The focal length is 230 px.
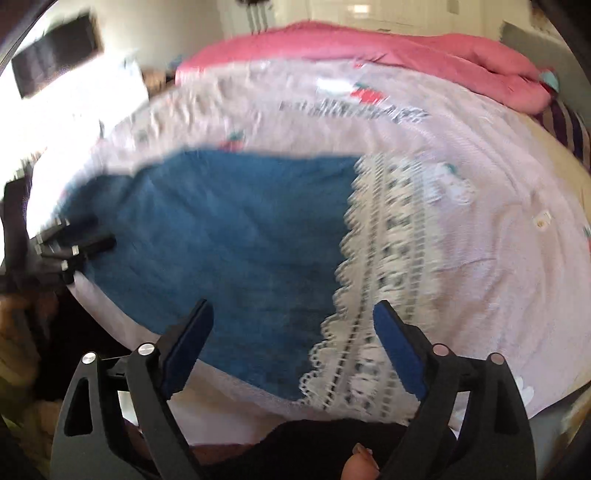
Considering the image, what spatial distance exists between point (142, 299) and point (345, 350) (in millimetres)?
169

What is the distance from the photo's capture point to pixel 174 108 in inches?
18.66

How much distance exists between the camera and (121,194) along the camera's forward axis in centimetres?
23.5

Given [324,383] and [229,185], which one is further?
[229,185]

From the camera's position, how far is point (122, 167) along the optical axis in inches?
13.22

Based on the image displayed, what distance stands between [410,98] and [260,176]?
1.143 ft

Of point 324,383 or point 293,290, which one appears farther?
point 293,290

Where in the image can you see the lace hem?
[372, 276]

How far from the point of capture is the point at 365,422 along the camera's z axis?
0.090 meters

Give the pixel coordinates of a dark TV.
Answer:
[55,48]

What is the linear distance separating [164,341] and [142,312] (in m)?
0.120

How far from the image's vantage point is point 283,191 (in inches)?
7.33

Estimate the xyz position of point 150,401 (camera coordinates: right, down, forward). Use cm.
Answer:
(-4.0, 4.4, 4.2)

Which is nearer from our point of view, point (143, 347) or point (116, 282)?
point (143, 347)

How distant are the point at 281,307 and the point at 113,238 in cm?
19.1

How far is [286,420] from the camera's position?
0.427 ft

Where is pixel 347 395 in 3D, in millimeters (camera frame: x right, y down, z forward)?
(29, 82, 99)

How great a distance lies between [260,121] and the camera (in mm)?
322

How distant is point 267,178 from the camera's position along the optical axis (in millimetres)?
199
